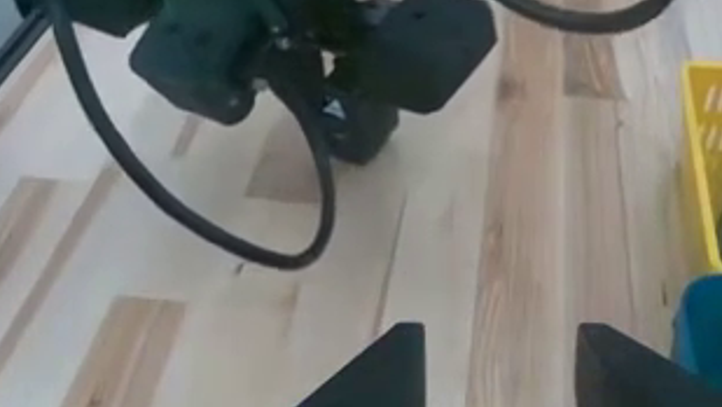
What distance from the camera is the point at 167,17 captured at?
32.2 centimetres

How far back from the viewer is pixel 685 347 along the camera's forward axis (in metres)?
0.291

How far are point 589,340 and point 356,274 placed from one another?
0.942 feet

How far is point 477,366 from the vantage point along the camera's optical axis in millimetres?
344

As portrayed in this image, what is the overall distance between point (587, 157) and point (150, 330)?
25.6cm

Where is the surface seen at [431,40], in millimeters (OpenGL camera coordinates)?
(30, 69, -324)

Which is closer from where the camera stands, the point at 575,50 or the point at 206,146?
the point at 206,146

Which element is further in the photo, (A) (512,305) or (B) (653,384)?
(A) (512,305)

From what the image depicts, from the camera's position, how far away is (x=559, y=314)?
361mm

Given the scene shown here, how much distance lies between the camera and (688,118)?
0.374m

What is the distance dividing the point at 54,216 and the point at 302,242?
136 mm

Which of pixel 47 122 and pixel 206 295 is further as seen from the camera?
pixel 47 122

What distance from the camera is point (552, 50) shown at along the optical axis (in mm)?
514

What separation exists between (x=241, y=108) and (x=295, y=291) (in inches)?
3.96

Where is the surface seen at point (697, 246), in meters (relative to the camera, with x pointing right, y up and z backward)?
(0.159, -0.020, -0.347)

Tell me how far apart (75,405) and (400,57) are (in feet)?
0.679

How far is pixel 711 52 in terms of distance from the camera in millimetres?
505

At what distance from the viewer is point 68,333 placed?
37.0 cm

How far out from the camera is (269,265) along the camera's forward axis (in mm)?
389

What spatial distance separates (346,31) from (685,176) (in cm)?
19.5

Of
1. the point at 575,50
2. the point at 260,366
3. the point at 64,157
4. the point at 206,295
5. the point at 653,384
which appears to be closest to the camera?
the point at 653,384

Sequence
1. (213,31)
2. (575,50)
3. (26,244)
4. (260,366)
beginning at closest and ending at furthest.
(213,31) → (260,366) → (26,244) → (575,50)

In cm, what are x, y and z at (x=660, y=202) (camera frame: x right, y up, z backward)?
(16.6, 0.1, -41.0)
